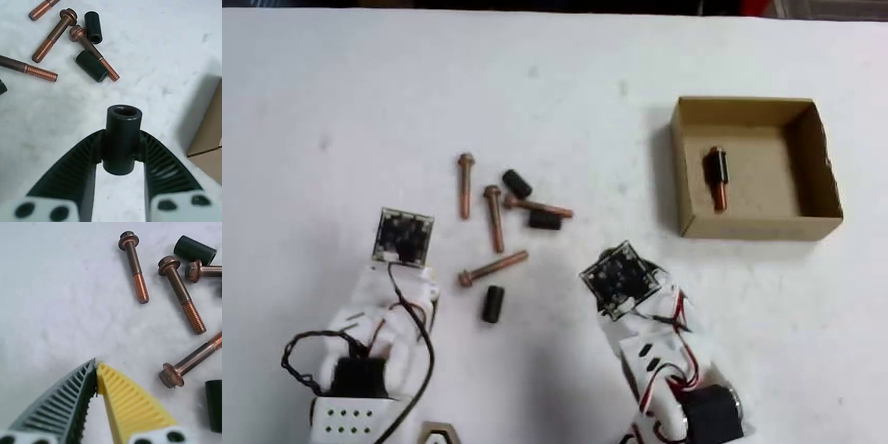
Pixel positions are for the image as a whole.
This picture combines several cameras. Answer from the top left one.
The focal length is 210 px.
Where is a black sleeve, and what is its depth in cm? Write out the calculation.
Position in the image: (121, 153)
Opposite edges: (102, 139), (139, 140)
Apparent span = sqrt((139 - 102)^2 + (140 - 139)^2) = 37 px
Physical span ≈ 2.1 cm
Depth = focal length * physical span / apparent span = 210 * 2.1 / 37 = 11.9 cm
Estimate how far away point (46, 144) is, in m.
0.185
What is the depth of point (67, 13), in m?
0.234
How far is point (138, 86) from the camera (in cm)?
24.5
